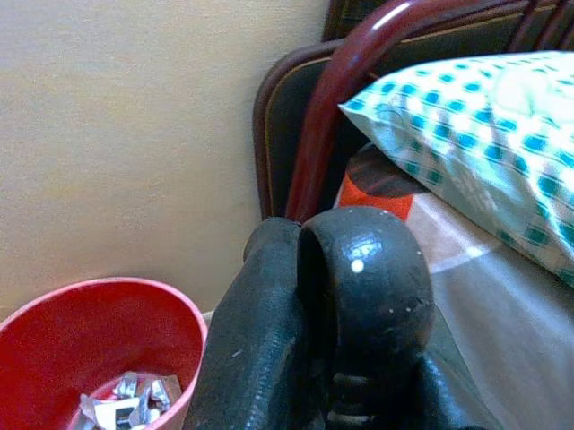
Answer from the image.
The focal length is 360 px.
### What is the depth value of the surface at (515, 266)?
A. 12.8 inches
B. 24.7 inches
A

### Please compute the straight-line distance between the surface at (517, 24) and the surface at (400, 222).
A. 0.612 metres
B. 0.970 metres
A

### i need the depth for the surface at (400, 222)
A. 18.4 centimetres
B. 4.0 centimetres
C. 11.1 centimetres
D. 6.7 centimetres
D

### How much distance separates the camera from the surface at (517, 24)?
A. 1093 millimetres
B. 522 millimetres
B

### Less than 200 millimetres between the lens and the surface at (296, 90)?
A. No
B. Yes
A

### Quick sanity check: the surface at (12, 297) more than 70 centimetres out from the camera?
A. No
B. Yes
A

